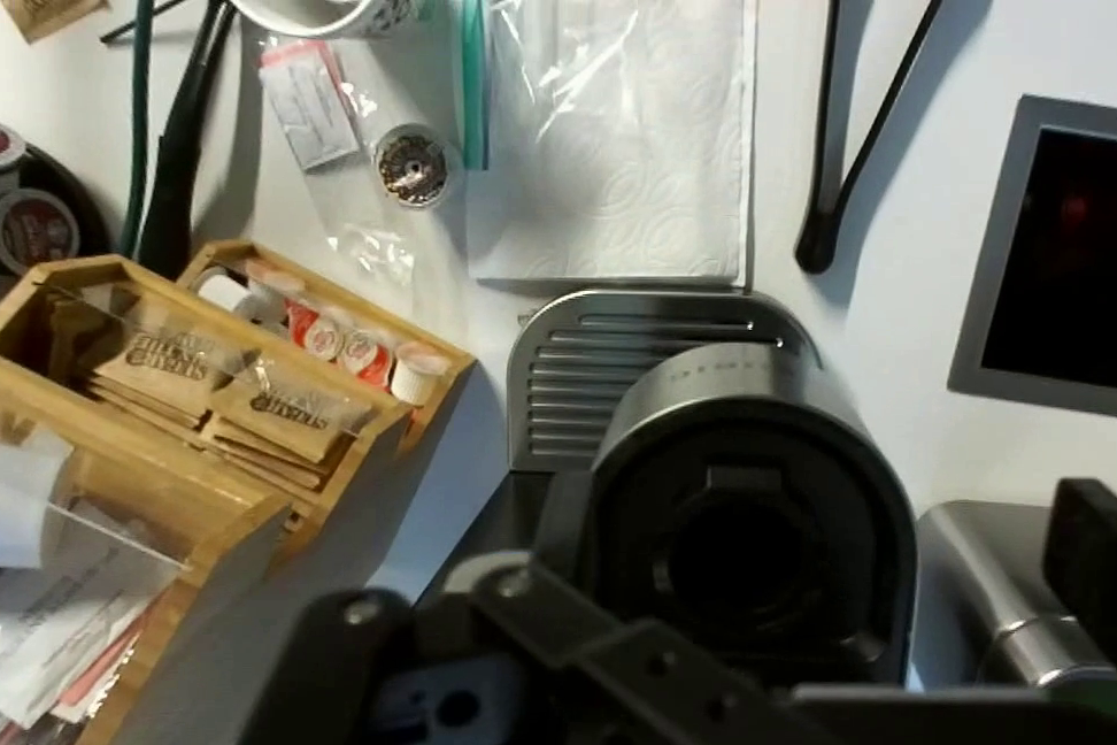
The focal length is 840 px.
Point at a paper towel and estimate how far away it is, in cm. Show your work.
Pixel: (607, 199)
Edge pixels: (490, 139), (751, 141)
Size in pixels = √((751 - 490)² + (141 - 139)²) = 261 px
Physical size ≈ 15.7 cm
Distance = focal length × physical size / size in pixels = 840 × 15.7 / 261 = 50.5 cm
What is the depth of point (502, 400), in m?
0.563
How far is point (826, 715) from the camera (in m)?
0.092
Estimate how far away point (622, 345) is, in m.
0.527
